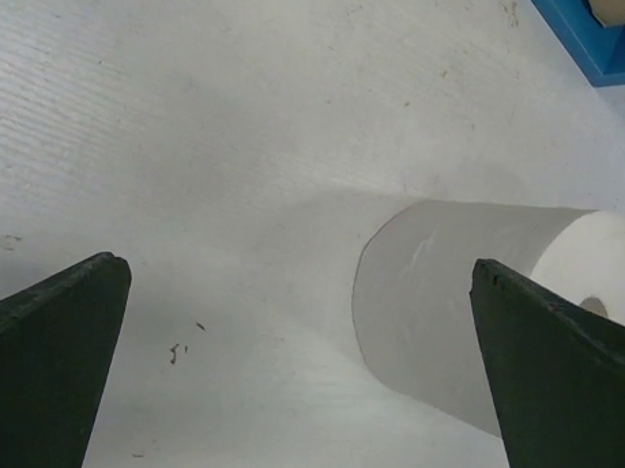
Prompt: Is the claw left of the plain white paper towel roll at (571, 248)?
Response: Yep.

Prompt: Would the fingertips end up beyond the plain white paper towel roll at (571, 248) if the gripper moved forward exactly 4 cm?
Response: Nope.

